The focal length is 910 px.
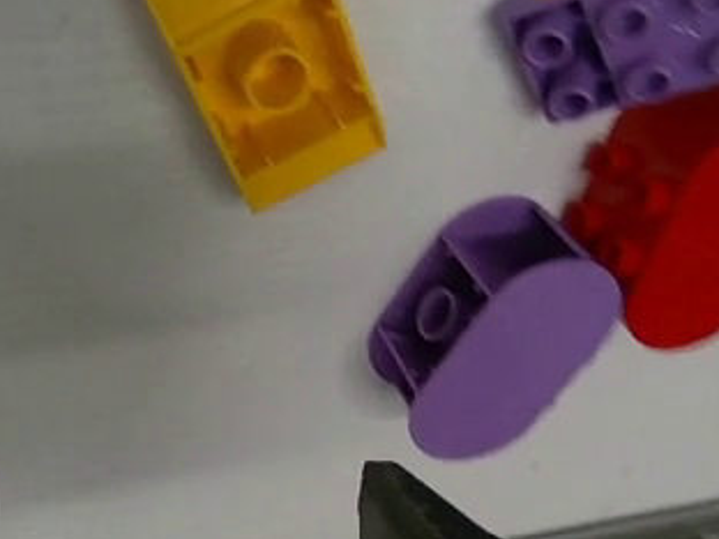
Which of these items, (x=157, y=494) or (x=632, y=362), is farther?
(x=632, y=362)

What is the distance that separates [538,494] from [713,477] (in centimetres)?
7.2

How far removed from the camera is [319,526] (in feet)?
0.950

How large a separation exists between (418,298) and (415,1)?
0.076 m

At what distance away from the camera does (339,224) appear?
0.227 metres

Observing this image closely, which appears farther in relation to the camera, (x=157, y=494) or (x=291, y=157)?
(x=157, y=494)

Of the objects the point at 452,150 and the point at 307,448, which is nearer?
the point at 452,150

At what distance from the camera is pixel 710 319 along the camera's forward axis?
0.799 feet

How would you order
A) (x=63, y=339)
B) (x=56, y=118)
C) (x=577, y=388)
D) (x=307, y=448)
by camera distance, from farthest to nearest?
(x=577, y=388), (x=307, y=448), (x=63, y=339), (x=56, y=118)

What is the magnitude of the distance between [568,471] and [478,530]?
21.7cm

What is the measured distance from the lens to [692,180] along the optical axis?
0.215m

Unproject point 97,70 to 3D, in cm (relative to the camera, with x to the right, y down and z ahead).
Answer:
(-5.4, -4.1, 18.5)

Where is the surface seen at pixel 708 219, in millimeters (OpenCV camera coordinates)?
(78, -10, 223)

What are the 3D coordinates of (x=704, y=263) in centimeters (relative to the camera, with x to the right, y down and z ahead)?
(8.0, 0.0, 23.1)

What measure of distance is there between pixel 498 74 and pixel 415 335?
0.068m

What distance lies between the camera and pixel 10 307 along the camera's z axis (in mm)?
207

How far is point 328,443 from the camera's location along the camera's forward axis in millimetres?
269

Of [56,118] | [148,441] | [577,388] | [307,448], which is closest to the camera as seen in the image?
[56,118]

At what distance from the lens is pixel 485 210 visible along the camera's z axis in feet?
0.783

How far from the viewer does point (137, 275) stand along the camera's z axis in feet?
0.703

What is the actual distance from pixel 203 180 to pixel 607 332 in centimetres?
10.5

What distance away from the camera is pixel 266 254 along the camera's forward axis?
0.736 ft

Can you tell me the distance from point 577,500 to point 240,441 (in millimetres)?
134
